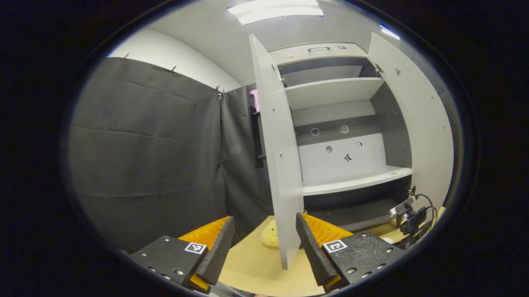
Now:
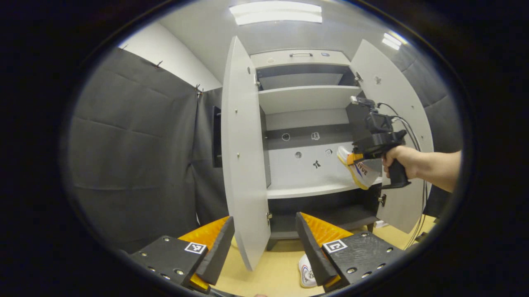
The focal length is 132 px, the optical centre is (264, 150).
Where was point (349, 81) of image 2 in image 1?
[370, 73]
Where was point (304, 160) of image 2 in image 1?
[335, 154]
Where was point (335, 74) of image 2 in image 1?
[354, 66]
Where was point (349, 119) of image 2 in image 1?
[375, 111]
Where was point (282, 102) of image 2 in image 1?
[308, 97]
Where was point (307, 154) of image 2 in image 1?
[338, 148]
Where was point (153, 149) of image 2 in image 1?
[180, 153]
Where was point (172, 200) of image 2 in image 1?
[202, 201]
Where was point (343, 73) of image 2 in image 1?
[362, 65]
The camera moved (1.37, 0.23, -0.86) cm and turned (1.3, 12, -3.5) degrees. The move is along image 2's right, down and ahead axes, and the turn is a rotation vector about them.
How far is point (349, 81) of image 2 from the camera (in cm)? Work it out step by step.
In image 1: (370, 73)
Lens distortion: too large to triangulate
Depth ≈ 49.6 cm
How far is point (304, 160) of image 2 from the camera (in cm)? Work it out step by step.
In image 1: (335, 154)
Lens distortion: too large to triangulate
Depth ≈ 62.1 cm
